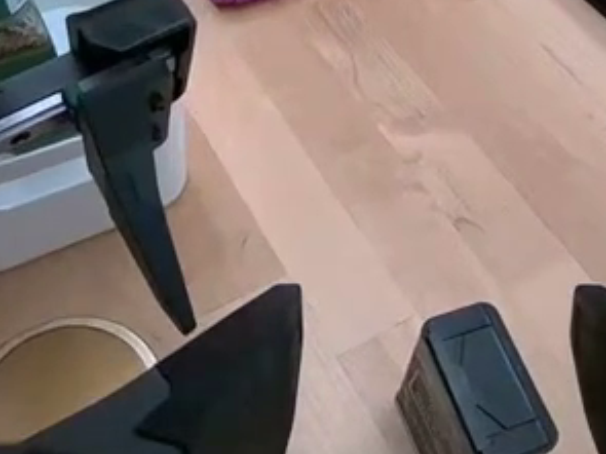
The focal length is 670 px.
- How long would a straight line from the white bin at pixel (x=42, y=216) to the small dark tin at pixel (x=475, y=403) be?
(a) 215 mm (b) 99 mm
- a
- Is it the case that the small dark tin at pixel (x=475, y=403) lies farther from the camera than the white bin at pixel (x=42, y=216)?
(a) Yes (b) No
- b
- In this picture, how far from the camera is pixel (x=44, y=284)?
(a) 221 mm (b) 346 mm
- b
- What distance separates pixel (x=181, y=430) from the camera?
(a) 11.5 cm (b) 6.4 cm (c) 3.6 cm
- b
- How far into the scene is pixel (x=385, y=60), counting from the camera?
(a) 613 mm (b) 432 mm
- b
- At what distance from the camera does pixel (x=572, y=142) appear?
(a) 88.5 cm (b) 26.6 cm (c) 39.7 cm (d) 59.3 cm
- c
